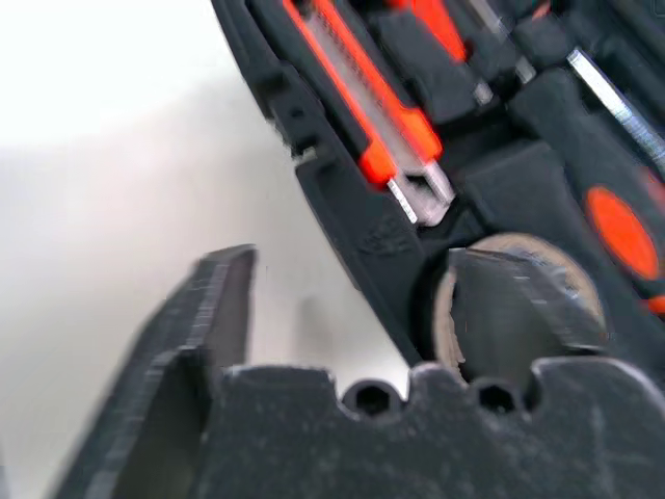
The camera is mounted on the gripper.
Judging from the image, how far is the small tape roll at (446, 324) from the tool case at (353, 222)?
About 4.0 cm
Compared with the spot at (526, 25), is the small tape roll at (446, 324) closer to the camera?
Yes
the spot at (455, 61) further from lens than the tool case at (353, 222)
Yes
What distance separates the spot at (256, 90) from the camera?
About 13.6 cm
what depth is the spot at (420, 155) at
About 13.9 cm
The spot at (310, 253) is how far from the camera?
About 14.4 cm
